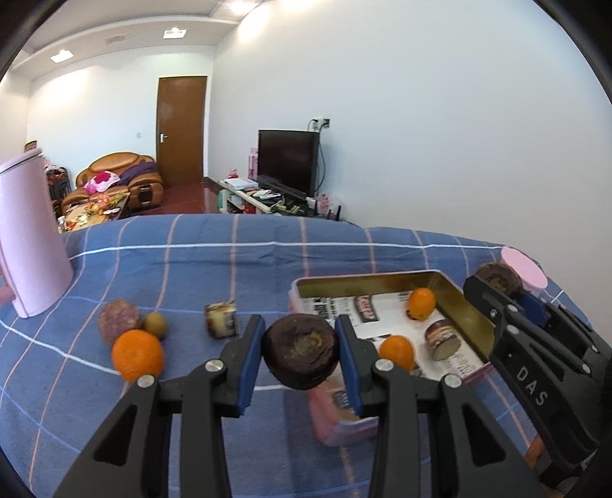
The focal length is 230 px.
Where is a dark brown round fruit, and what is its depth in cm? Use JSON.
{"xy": [300, 356], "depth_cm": 9.7}
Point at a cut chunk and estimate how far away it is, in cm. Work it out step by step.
Position in the image: (220, 320)
Edges: (219, 302), (223, 338)
Size in the image = √((223 − 219)² + (338 − 302)²) = 36 px
True size ≈ 3.3 cm
Depth = focal length × true size ÷ size in the image = 230 × 3.3 ÷ 36 = 21.1 cm
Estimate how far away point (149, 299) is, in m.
0.24
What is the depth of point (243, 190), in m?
1.92
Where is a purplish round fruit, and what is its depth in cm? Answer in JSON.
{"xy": [118, 316], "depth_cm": 16.0}
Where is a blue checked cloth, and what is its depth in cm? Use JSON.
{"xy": [229, 261], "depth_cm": 27.7}
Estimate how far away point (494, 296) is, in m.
0.10
